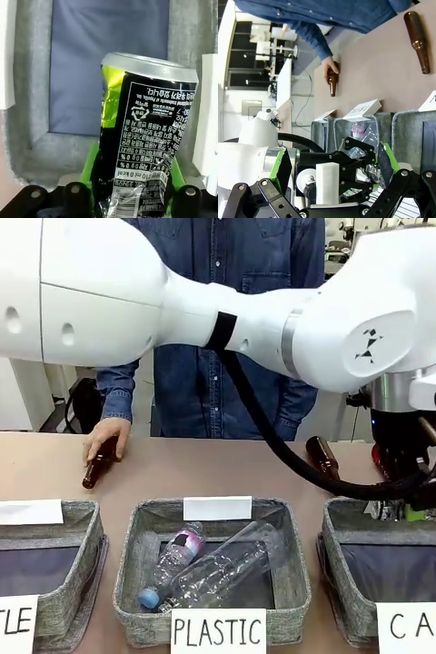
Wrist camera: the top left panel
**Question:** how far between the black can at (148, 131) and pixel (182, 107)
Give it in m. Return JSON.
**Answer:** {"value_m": 0.018}

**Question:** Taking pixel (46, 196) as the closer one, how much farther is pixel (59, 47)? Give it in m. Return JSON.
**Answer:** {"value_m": 0.238}

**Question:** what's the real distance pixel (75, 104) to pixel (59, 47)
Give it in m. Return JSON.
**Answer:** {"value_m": 0.083}

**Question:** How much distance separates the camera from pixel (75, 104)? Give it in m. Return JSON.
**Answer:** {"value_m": 0.351}

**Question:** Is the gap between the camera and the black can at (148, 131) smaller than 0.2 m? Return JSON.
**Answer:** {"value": true}

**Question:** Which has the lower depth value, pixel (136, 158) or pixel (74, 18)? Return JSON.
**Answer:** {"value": "pixel (136, 158)"}

